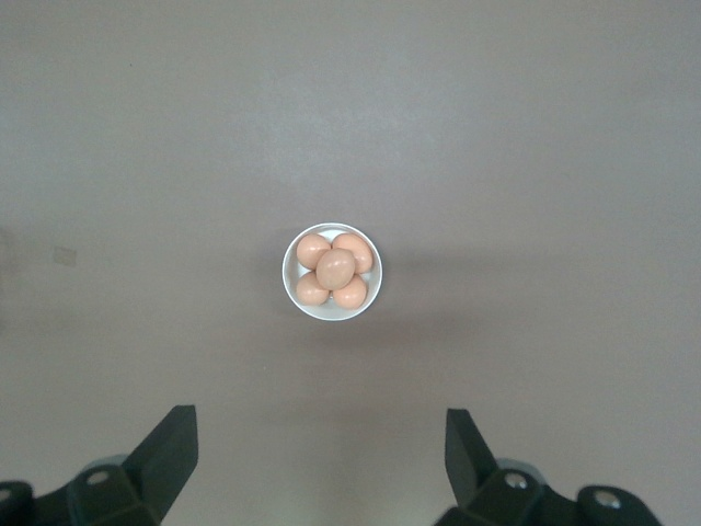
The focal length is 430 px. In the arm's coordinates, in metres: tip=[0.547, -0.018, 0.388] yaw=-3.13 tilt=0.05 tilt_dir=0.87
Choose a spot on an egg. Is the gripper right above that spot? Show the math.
Egg: pixel (334, 269)
Going straight down, the gripper lands at: (351, 269)
Offset right in the picture ≈ -0.020 m
Offset up in the picture ≈ 0.000 m
Picture right, in the arm's axes = (cos(yaw), sin(yaw)) = (cos(-3.13), sin(-3.13)) = (-1.000, -0.012)
Picture up, in the arm's axes = (-sin(yaw), cos(yaw)) = (0.012, -1.000)
Move = offset right · picture right + offset up · picture up = -0.020 · (-1.000, -0.012) + 0.000 · (0.012, -1.000) = (0.020, 0.000) m
New position = tip + move = (0.547, -0.018) + (0.020, 0.000) = (0.567, -0.018) m
Length of the move = √(0.020² + 0.000²) = 0.02000 m
Lined up (within 0.02 m)? 0.02000 ≥ 0.02, so no
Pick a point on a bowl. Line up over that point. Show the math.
Bowl: pixel (330, 311)
Going straight down, the gripper lands at: (351, 269)
Offset right in the picture ≈ -0.027 m
Offset up in the picture ≈ -0.056 m
Picture right, in the arm's axes = (cos(yaw), sin(yaw)) = (cos(-3.13), sin(-3.13)) = (-1.000, -0.012)
Picture up, in the arm's axes = (-sin(yaw), cos(yaw)) = (0.012, -1.000)
Move = offset right · picture right + offset up · picture up = -0.027 · (-1.000, -0.012) + (-0.056) · (0.012, -1.000) = (0.026, 0.056) m
New position = tip + move = (0.547, -0.018) + (0.026, 0.056) = (0.573, 0.038) m
Length of the move = √(0.026² + 0.056²) = 0.062 m
Already lined up (within 0.02 m)? 0.062 ≥ 0.02, so no
